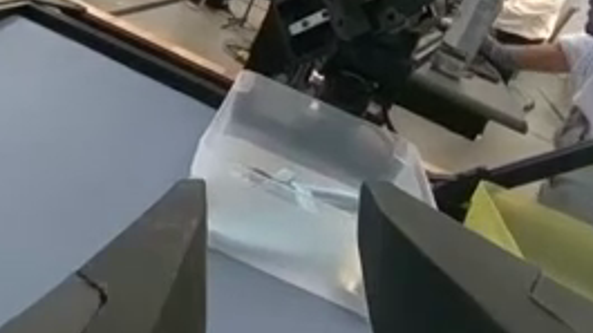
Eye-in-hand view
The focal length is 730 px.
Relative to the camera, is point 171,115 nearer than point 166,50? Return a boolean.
true
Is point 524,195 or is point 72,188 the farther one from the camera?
point 524,195
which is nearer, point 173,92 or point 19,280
point 19,280
